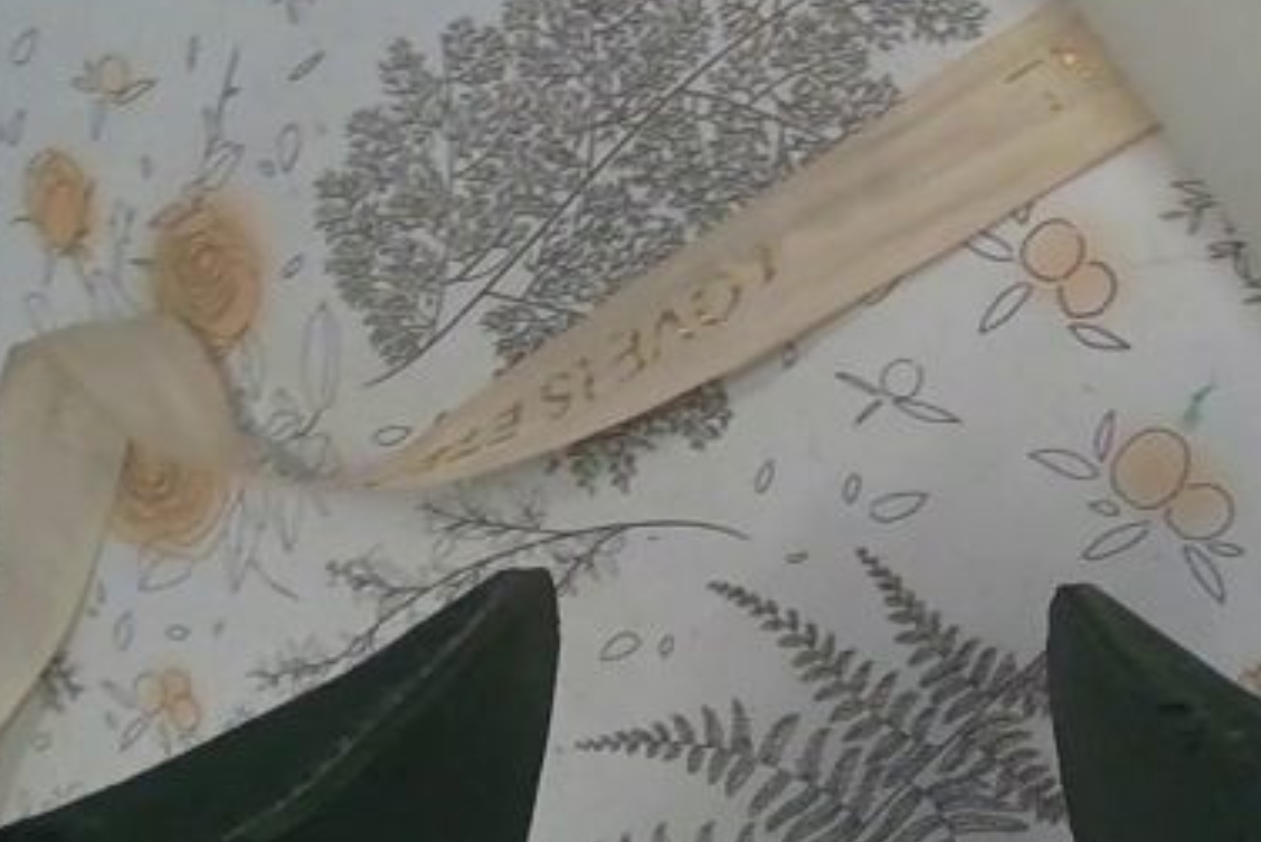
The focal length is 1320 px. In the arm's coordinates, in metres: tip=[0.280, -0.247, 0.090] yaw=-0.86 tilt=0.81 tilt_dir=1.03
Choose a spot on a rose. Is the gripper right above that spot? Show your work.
Rose: at (206, 270)
Going straight down, the gripper lands at: (935, 511)
Gap right in the image ≈ -0.145 m
Gap up in the image ≈ 0.039 m
Image right, in the arm's axes = (cos(yaw), sin(yaw)) = (cos(-0.86), sin(-0.86)) = (0.652, -0.758)
Image up, in the arm's axes = (-sin(yaw), cos(yaw)) = (0.758, 0.652)
Move = gap right × image right + gap up × image up = -0.145 × (0.652, -0.758) + 0.039 × (0.758, 0.652) = (-0.065, 0.135) m
Target = tip + move = (0.280, -0.247) + (-0.065, 0.135) = (0.215, -0.112) m
Length of the move = √((-0.065)² + 0.135²) = 0.150 m
Lined up (within 0.02 m)? 0.150 ≥ 0.02, so no
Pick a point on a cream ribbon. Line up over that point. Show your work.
Cream ribbon: at (1031, 109)
Going straight down, the gripper lands at: (935, 511)
Gap right in the image ≈ 0.015 m
Gap up in the image ≈ 0.064 m
Image right, in the arm's axes = (cos(yaw), sin(yaw)) = (cos(-0.86), sin(-0.86)) = (0.652, -0.758)
Image up, in the arm's axes = (-sin(yaw), cos(yaw)) = (0.758, 0.652)
Move = gap right × image right + gap up × image up = 0.015 × (0.652, -0.758) + 0.064 × (0.758, 0.652) = (0.058, 0.030) m
Target = tip + move = (0.280, -0.247) + (0.058, 0.030) = (0.338, -0.217) m
Length of the move = √(0.058² + 0.030²) = 0.065 m
Lined up already (within 0.02 m)? 0.065 ≥ 0.02, so no
